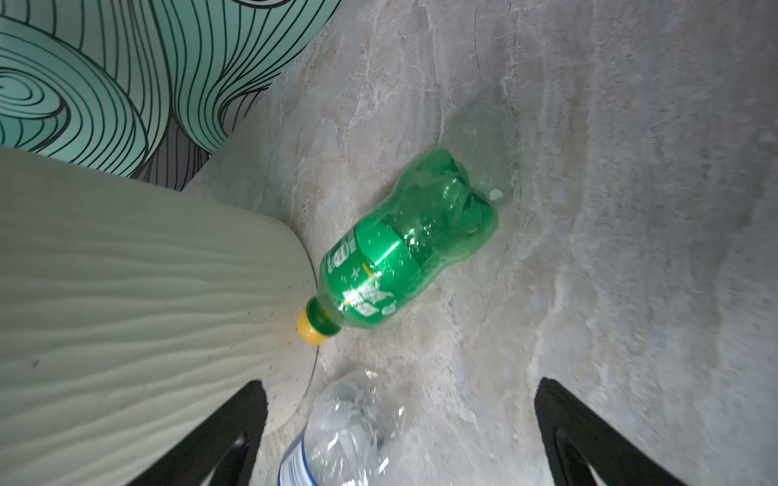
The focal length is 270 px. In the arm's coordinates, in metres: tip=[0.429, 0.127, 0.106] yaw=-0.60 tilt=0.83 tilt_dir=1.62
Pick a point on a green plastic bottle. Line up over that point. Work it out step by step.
Green plastic bottle: at (433, 223)
Where the gripper would land: (482, 345)
Gap right in the picture ≈ -0.004 m
Gap up in the picture ≈ 0.065 m
Picture right, in the arm's axes = (cos(yaw), sin(yaw)) = (cos(-0.60), sin(-0.60)) = (0.825, -0.565)
Picture up, in the arm's axes = (-sin(yaw), cos(yaw)) = (0.565, 0.825)
Move = gap right · picture right + gap up · picture up = -0.004 · (0.825, -0.565) + 0.065 · (0.565, 0.825) = (0.033, 0.056) m
Target = tip + move = (0.429, 0.127) + (0.033, 0.056) = (0.462, 0.183) m
Length of the move = √(0.033² + 0.056²) = 0.065 m
Lined up before moving (within 0.02 m)? 0.065 ≥ 0.02, so no
